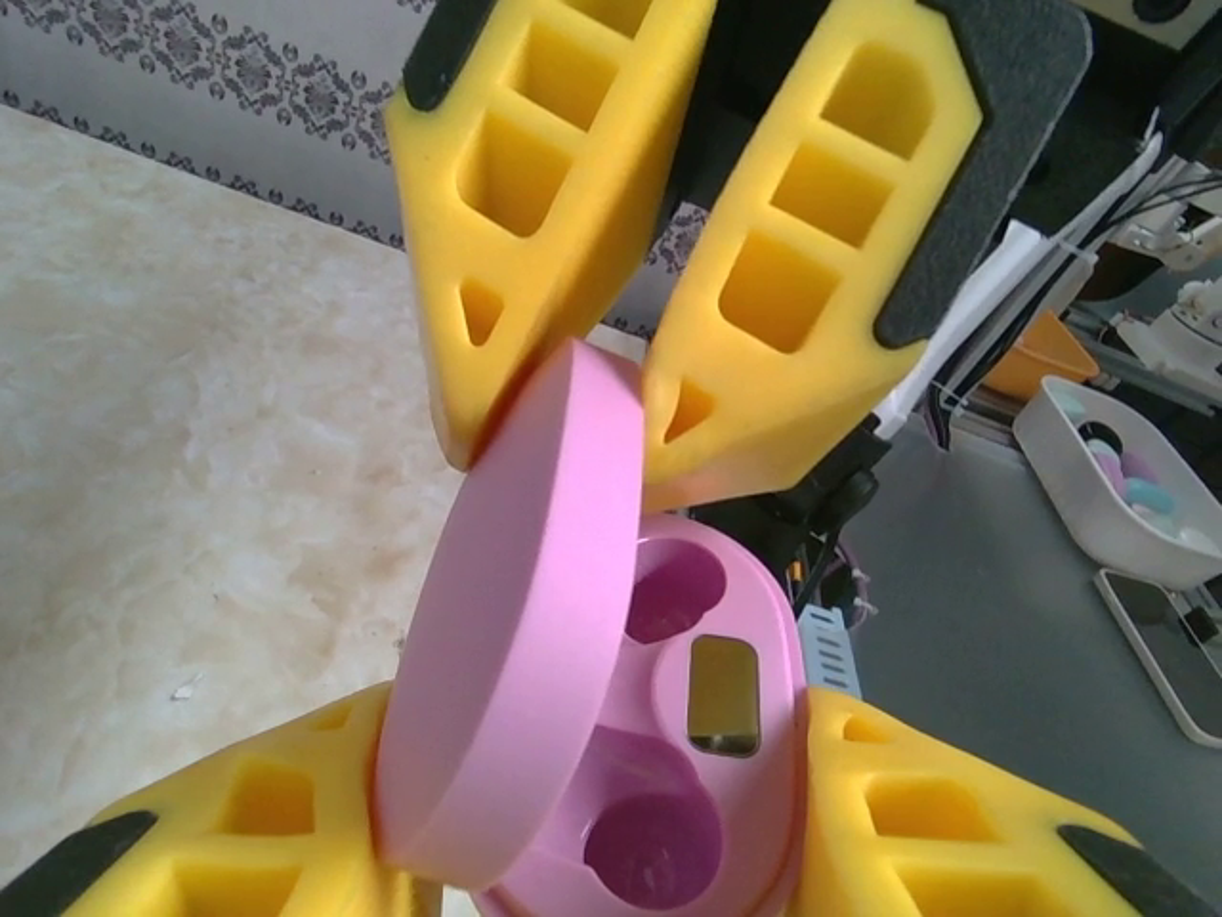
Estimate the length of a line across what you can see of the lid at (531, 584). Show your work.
Real size: about 4.9 cm
Opposite edges: (438, 879), (606, 353)
Size in the image = sqrt((606 - 438)^2 + (879 - 353)^2) = 552 px
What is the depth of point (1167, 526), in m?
0.741
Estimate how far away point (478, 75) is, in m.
0.082
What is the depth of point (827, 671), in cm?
48.7
